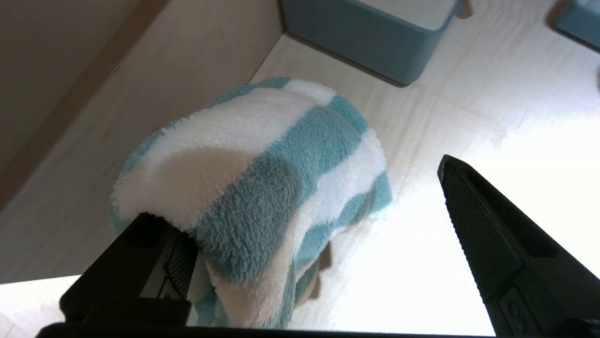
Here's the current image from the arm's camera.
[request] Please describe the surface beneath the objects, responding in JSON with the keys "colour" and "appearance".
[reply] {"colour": "pale, whitish", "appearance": "smooth and flat, with a faint wood-like grain and a bright glare"}
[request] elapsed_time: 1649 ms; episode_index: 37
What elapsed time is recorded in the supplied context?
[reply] 1649 ms
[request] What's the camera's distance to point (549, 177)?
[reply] Looks like 30.0 cm.
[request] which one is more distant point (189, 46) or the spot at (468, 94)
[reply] Looks like the spot at (468, 94).
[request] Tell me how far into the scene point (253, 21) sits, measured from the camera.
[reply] That's 30.0 cm.
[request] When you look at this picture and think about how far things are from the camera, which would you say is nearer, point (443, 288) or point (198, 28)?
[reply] Point (198, 28) is the nearer one.
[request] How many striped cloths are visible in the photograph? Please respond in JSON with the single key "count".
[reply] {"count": 1}
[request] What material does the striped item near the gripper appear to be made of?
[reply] It appears to be made of soft, fluffy terry fabric.
